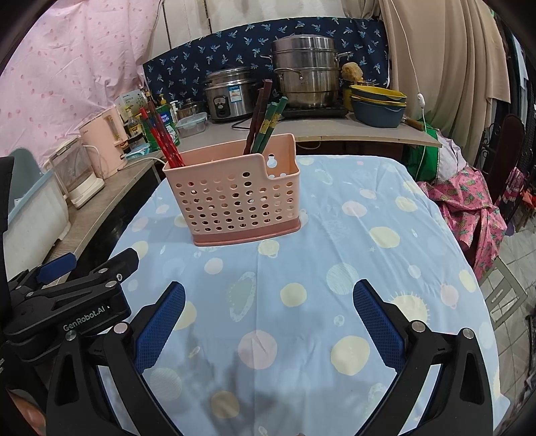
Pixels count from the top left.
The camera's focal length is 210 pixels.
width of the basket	17.9 centimeters
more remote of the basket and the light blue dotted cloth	The basket
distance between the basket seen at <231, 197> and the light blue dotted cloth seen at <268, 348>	20.1 centimeters
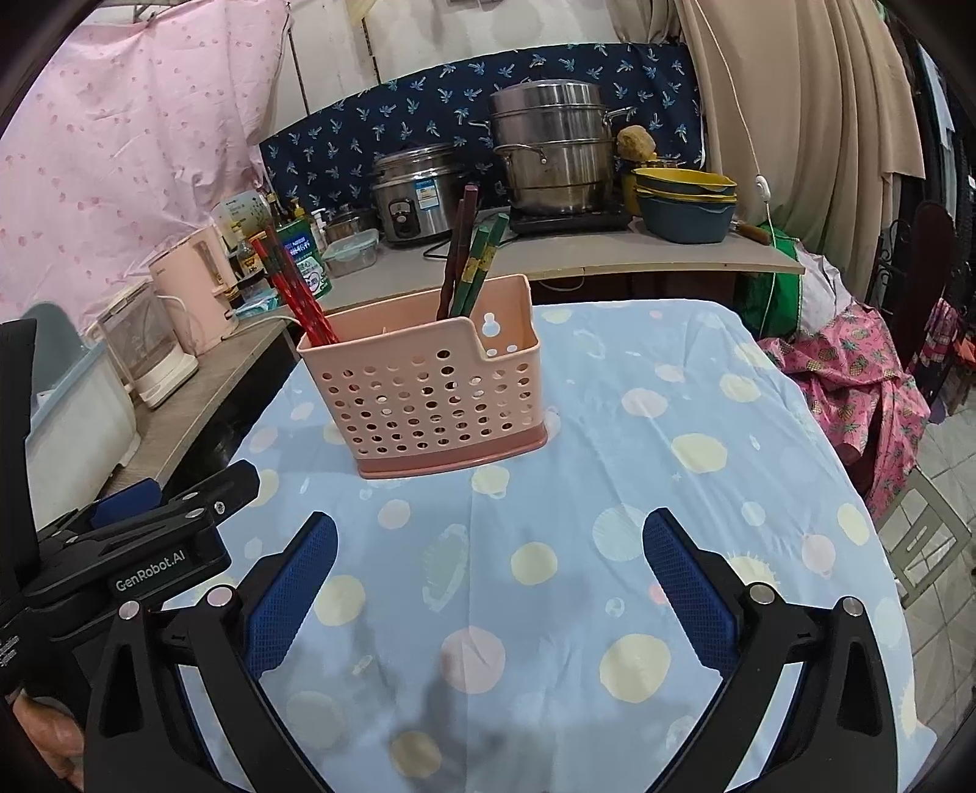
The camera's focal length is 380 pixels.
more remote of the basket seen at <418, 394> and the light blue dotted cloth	The basket
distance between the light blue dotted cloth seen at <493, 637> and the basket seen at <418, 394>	18.8 centimeters
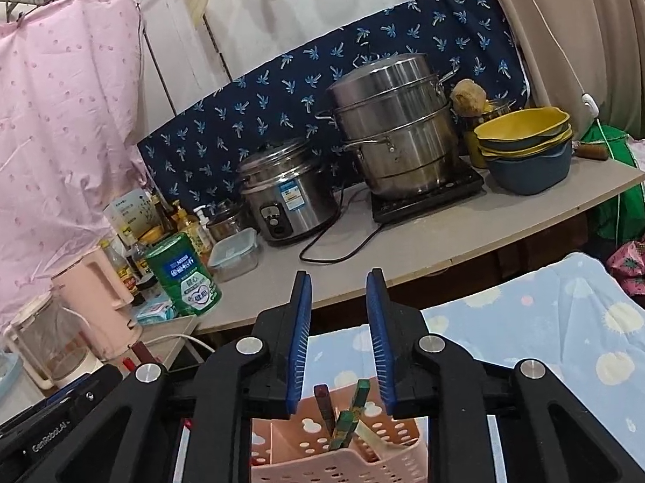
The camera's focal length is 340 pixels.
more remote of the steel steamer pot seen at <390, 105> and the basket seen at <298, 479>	The steel steamer pot
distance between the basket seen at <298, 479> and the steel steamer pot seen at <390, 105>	68.8 centimeters
